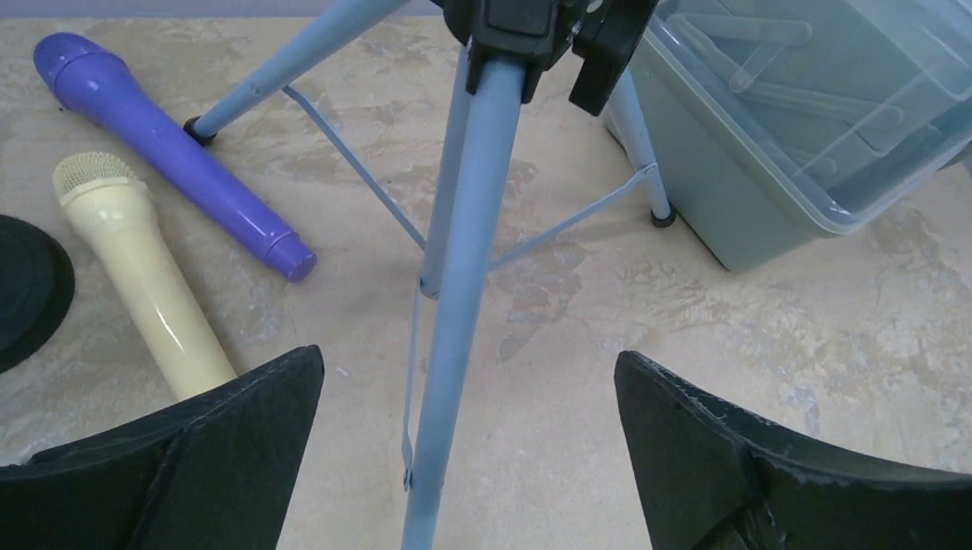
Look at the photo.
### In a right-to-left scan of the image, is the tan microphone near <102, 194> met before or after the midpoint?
after

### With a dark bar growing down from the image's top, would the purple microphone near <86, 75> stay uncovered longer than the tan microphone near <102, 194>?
no

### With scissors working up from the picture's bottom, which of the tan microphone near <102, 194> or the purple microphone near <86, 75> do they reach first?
the tan microphone

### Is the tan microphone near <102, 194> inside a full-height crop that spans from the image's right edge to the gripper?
no

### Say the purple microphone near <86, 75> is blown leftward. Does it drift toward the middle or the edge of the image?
the edge

